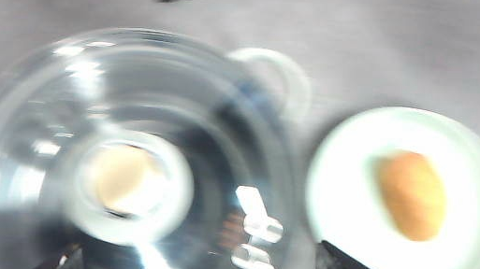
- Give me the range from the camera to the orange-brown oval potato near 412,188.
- The orange-brown oval potato near 412,188 sits about 40.5cm away.
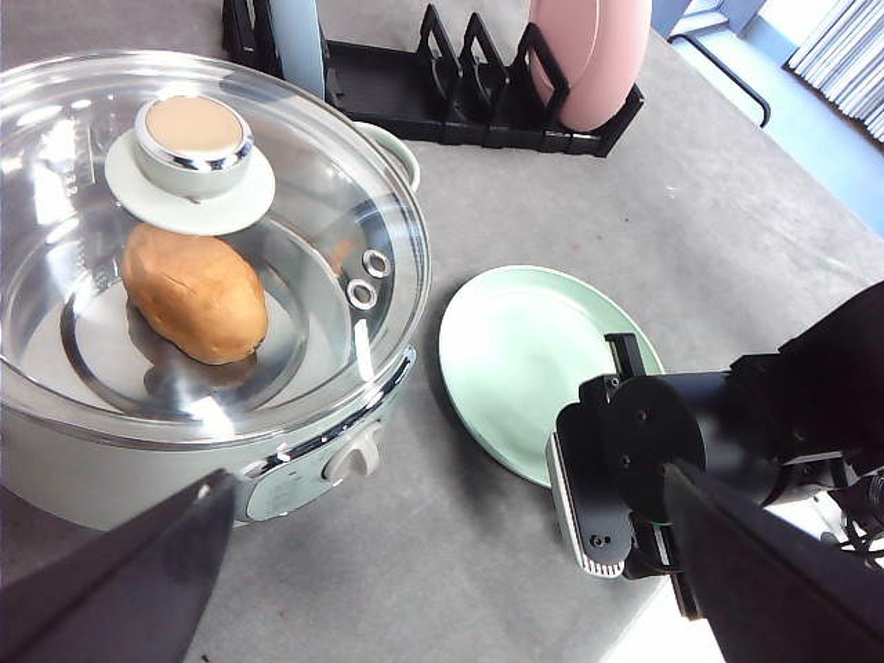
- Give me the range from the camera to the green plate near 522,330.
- The green plate near 522,330 sits about 53.7cm away.
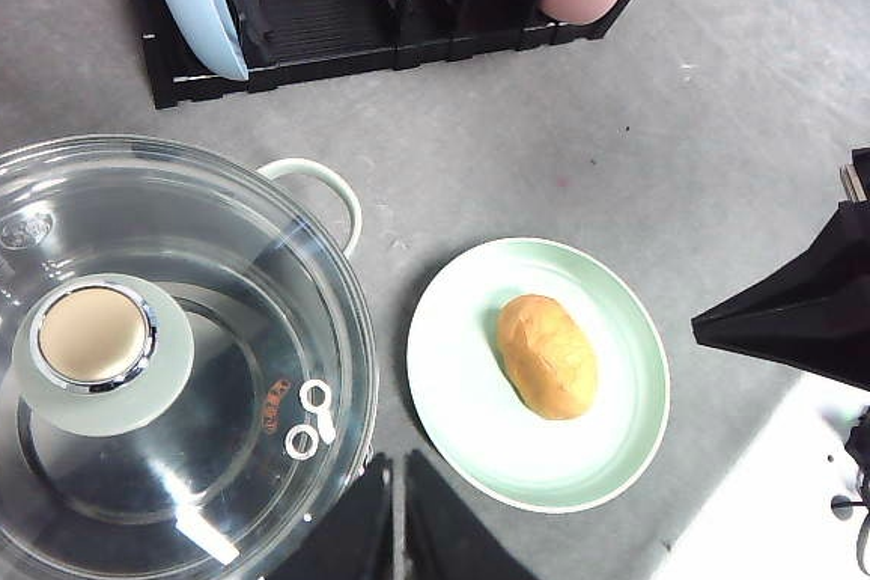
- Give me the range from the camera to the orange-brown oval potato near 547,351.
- The orange-brown oval potato near 547,351 sits about 46.9cm away.
